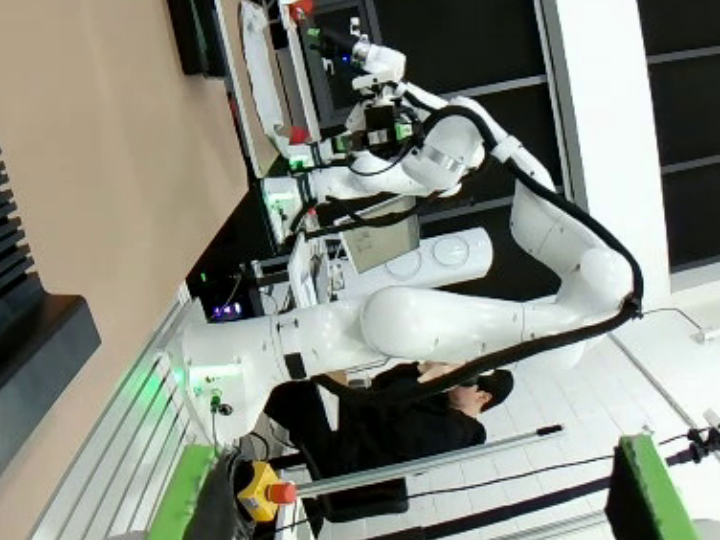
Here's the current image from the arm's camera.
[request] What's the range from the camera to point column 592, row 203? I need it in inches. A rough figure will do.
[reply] The depth is 197 in.
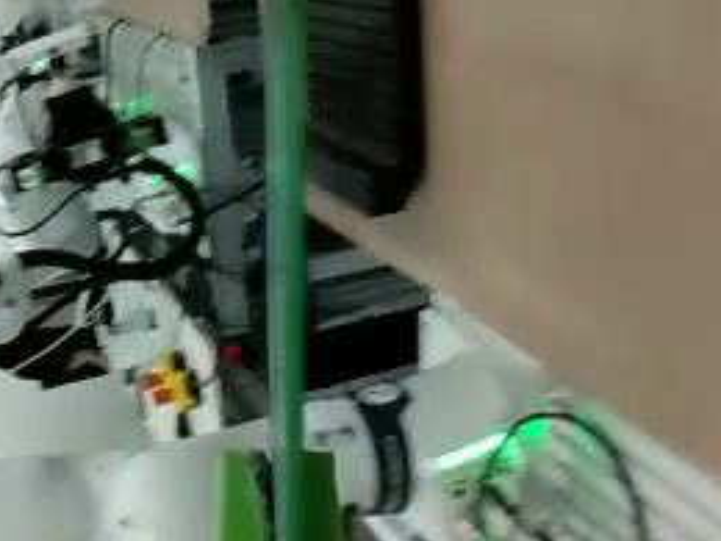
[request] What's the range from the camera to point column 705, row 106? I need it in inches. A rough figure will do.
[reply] The depth is 18 in.
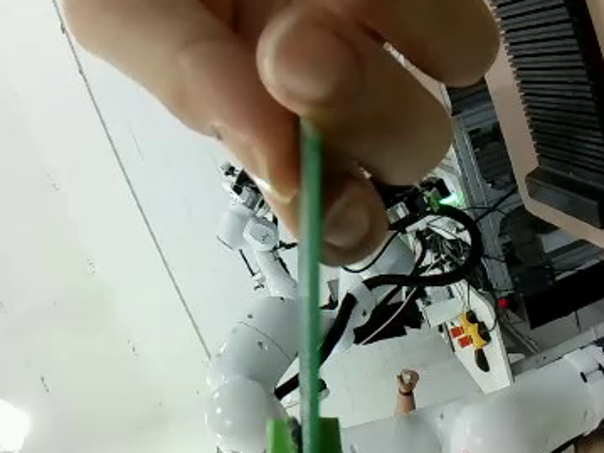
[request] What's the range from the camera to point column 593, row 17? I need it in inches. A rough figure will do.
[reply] The depth is 20 in.
